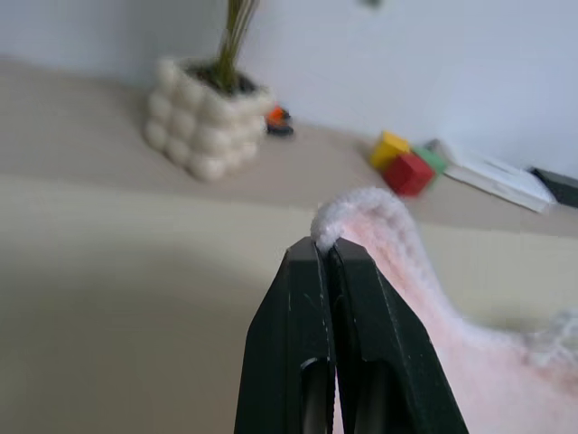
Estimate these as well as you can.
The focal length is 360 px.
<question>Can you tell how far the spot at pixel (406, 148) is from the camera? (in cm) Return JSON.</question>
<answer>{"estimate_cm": 46.8}</answer>
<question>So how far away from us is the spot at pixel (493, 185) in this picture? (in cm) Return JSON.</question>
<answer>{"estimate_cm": 56.1}</answer>
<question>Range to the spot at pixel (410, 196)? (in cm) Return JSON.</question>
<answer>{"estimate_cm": 46.0}</answer>
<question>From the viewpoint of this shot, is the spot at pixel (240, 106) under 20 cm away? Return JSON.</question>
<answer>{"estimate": false}</answer>
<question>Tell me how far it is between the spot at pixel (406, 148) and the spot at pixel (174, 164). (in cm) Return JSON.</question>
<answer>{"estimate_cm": 30.0}</answer>
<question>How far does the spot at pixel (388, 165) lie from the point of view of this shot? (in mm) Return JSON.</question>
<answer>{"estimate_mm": 457}</answer>
